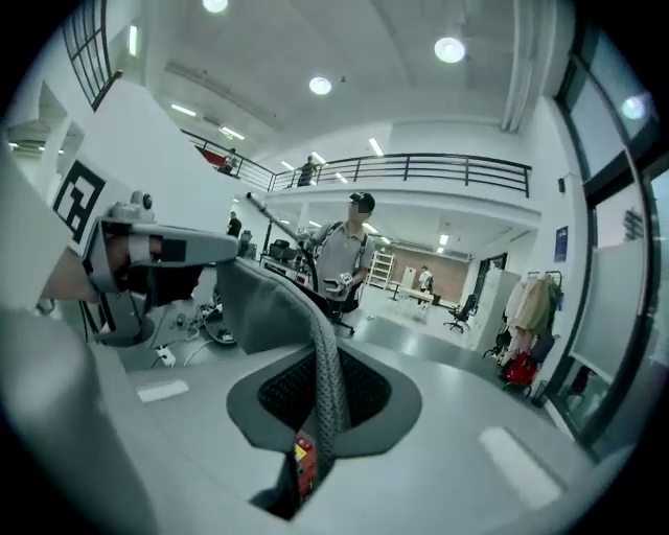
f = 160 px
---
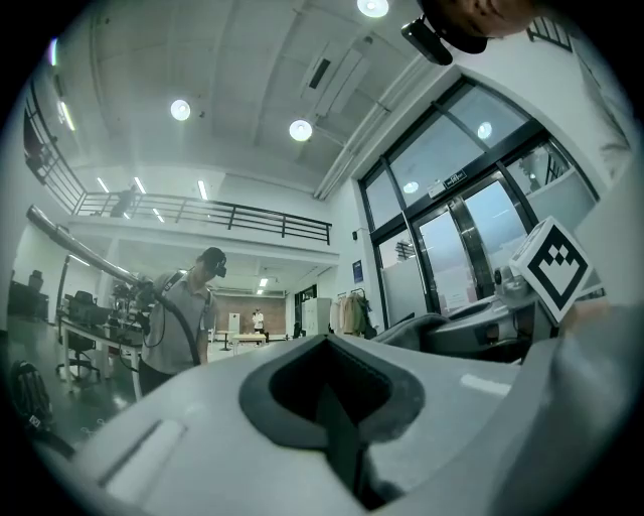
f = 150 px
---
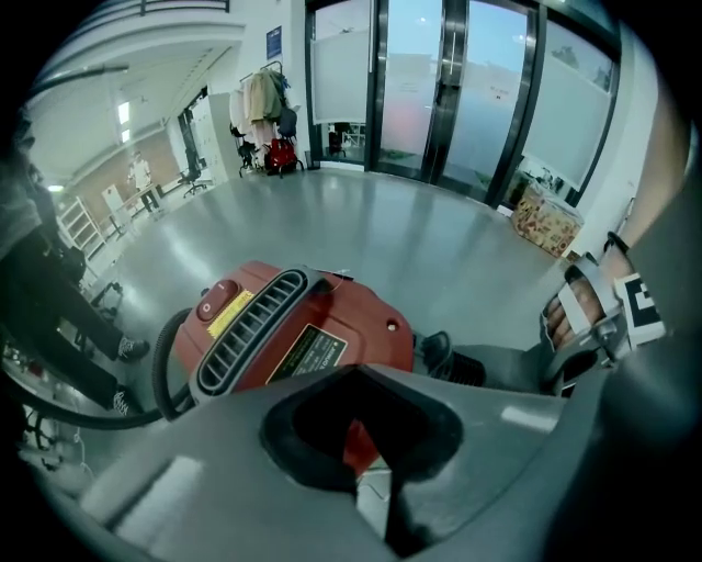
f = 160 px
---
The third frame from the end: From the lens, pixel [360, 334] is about 7.0ft away.
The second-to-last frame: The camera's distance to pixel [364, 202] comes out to 11.4ft.
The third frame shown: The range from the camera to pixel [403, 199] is 4.3ft.
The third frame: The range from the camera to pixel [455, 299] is 2.1ft.
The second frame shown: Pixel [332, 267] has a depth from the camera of 13.1ft.
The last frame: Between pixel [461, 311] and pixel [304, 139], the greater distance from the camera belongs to pixel [304, 139].
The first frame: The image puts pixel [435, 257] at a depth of 18.9ft.
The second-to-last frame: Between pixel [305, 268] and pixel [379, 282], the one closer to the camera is pixel [379, 282].
